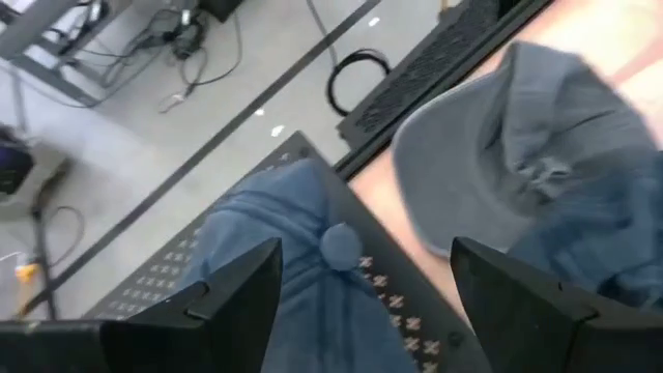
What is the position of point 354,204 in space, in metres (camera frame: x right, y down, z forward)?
(0.015, 0.011, 0.241)

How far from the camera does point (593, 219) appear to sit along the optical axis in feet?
0.811

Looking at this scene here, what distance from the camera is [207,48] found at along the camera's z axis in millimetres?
2012

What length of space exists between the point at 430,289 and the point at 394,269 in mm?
25

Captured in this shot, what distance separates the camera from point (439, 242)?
32.6cm

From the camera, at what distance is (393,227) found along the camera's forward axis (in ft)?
1.191

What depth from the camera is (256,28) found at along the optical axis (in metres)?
1.917

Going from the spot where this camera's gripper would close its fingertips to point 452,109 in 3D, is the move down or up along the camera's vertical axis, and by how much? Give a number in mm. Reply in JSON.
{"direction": "up", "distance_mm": 99}

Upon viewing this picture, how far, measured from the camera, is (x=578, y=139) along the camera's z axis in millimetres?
297

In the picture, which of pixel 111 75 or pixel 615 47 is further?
pixel 111 75

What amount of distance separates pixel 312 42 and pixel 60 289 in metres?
1.801

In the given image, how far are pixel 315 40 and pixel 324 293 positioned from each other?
1786 millimetres

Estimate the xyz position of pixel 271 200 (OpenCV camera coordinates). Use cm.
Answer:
(-2.6, 0.4, 13.9)

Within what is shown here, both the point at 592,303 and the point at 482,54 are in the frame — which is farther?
the point at 482,54

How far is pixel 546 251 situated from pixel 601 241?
37mm

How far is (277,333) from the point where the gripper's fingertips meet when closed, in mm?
43

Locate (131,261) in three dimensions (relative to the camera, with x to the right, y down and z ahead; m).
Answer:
(-0.973, 0.344, 1.595)

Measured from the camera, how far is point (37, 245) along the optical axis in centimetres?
188.9

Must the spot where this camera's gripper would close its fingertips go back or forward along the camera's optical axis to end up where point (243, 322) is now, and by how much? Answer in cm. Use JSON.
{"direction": "back", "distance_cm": 3.6}

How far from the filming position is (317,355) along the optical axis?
0.379 feet

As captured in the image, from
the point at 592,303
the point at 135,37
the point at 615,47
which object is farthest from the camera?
the point at 135,37

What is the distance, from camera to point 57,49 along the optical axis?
2087 millimetres

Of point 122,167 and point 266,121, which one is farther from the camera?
point 122,167

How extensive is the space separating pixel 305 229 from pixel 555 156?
269mm

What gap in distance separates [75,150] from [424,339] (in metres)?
2.578

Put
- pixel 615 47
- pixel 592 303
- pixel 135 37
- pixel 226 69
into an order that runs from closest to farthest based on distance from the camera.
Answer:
pixel 592 303
pixel 615 47
pixel 226 69
pixel 135 37

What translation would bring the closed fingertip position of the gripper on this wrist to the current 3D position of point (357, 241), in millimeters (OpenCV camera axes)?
(-1, 1, 18)
